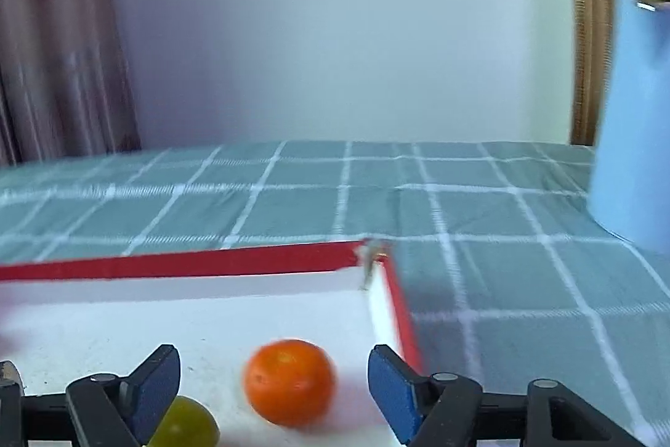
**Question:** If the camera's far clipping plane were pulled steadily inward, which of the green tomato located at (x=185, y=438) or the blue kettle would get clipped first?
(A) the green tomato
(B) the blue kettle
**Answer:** (B) the blue kettle

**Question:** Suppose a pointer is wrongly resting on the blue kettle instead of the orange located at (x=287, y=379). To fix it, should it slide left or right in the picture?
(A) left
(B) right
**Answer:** (A) left

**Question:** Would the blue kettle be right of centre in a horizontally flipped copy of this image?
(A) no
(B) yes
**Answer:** (A) no

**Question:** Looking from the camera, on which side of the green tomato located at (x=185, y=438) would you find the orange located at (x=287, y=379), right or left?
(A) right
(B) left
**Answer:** (A) right

